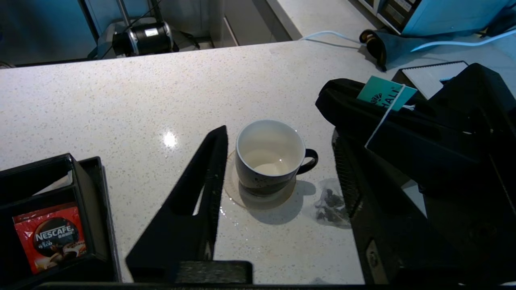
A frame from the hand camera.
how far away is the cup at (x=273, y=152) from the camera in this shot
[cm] That's 36.6 cm.
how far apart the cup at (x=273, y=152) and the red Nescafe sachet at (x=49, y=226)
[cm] Roughly 27.9 cm.
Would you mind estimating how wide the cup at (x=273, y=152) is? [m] Around 0.100 m across.
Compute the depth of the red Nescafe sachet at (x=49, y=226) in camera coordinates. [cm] Roughly 29.2 cm.
